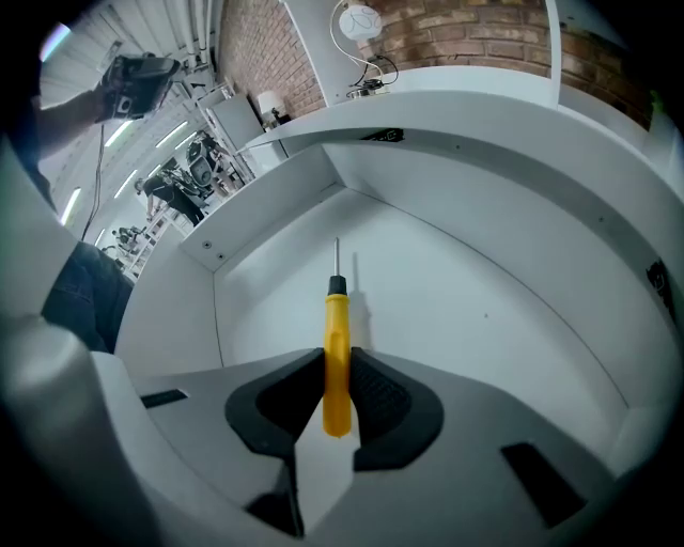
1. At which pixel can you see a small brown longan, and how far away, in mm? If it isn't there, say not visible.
not visible
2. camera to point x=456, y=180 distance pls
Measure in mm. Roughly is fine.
104 millimeters
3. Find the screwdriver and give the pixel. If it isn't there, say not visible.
x=337, y=354
